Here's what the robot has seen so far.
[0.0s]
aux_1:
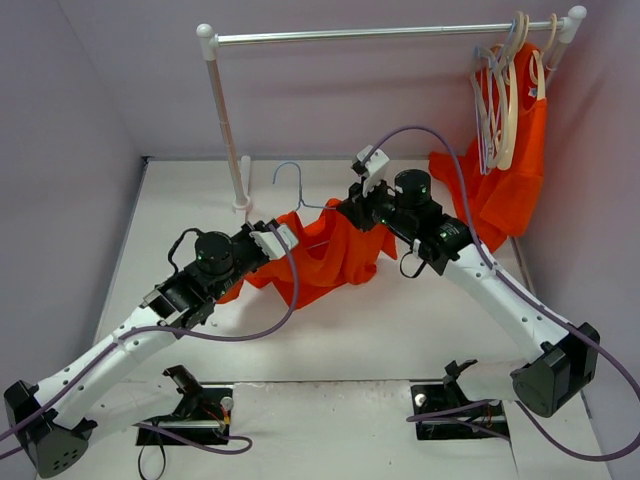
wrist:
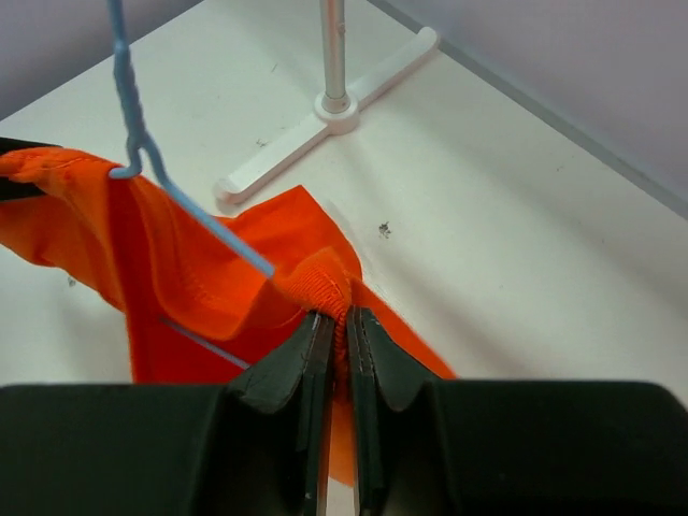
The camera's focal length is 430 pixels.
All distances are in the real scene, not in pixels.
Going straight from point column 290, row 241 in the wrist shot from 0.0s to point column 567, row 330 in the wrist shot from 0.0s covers 29.7 cm.
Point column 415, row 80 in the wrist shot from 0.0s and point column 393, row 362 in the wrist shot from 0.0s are 55.3 cm apart.
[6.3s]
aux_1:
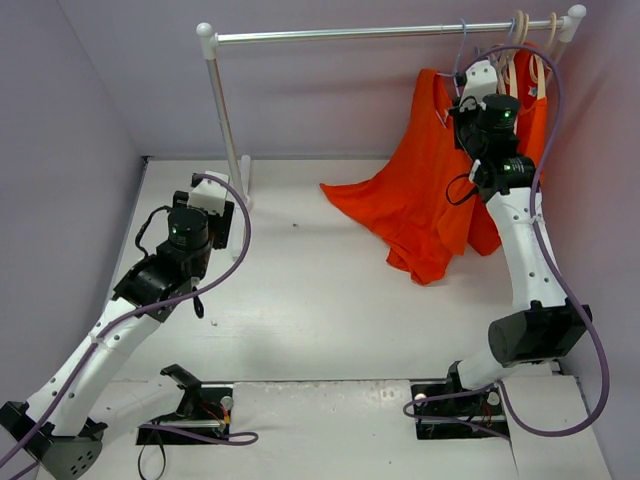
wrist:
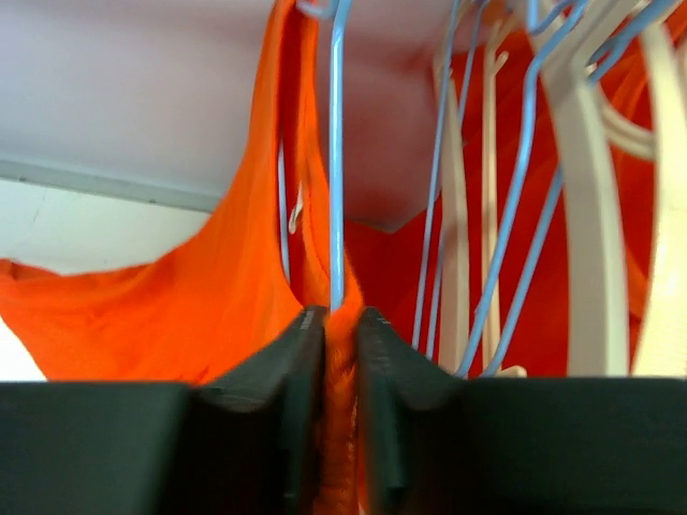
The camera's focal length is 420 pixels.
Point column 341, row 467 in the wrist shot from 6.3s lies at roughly 10.8 cm from the camera.
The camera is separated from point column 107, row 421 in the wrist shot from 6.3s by 3.2 cm.
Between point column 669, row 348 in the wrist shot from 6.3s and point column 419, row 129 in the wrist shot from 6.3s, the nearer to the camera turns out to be point column 669, row 348 in the wrist shot from 6.3s.
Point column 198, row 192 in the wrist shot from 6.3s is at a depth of 58.9 cm.
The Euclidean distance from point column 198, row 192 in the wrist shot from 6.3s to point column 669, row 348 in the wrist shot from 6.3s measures 56.6 cm.
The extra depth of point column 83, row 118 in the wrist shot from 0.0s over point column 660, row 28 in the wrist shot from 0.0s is 15.7 cm.
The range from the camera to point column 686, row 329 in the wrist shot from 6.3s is 11.5 cm.
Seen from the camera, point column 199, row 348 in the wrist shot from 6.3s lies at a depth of 45.7 cm.
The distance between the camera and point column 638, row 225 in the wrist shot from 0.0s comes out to 47.2 cm.
